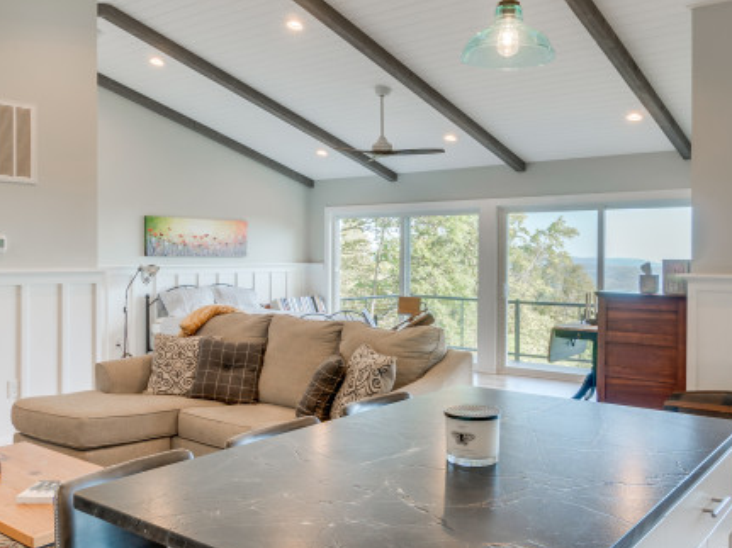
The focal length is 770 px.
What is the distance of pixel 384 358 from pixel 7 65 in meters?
3.36

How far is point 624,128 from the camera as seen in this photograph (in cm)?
749

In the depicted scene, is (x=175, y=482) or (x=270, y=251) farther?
(x=270, y=251)

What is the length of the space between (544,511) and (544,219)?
7.80 meters

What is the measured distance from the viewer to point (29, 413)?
4.46 metres

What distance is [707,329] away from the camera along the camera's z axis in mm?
4865

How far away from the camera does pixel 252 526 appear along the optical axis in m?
1.34

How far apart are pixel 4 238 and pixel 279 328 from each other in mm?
2031

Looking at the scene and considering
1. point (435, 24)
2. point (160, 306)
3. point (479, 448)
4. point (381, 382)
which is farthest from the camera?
point (160, 306)

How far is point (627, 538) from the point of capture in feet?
4.25

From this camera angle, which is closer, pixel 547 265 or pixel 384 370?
pixel 384 370

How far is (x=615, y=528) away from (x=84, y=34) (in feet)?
18.0

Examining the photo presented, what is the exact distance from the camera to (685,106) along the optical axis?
686cm

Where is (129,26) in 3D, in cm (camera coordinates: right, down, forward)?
(-212, -223, 691)

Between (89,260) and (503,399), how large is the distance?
4038 mm

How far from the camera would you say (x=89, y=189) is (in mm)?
5736

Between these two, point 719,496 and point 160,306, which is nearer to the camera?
point 719,496

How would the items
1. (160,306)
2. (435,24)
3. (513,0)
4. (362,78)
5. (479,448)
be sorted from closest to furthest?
(479,448), (513,0), (435,24), (362,78), (160,306)

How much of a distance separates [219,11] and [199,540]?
5900 millimetres

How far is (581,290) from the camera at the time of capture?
8.72 m

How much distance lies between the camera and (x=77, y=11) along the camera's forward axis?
5641 millimetres

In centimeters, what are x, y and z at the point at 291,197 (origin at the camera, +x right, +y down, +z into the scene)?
(-103, -106, 1065)

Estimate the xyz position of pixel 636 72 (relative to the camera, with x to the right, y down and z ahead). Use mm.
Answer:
(2129, -1589, 6021)
